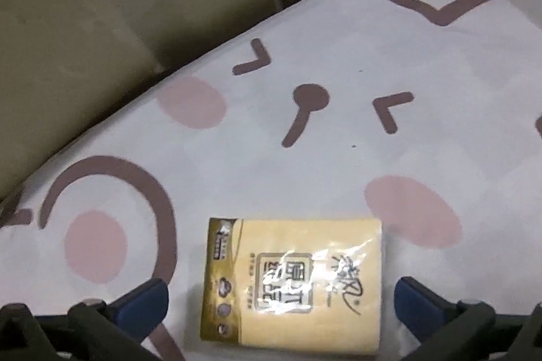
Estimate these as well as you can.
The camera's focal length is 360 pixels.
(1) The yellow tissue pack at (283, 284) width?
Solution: about 6.5 cm
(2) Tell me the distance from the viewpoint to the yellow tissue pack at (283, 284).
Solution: about 12.6 cm
